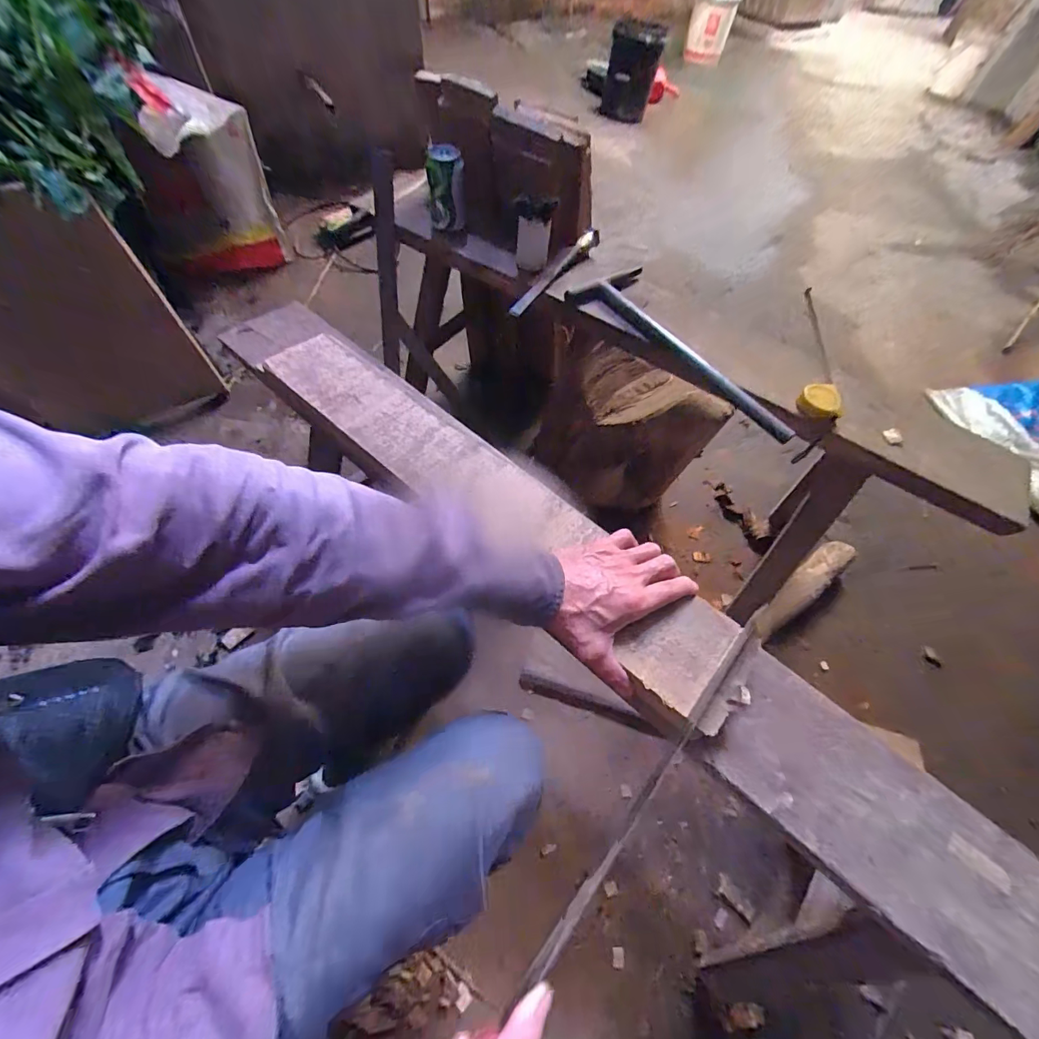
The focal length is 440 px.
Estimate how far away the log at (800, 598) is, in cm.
97.0
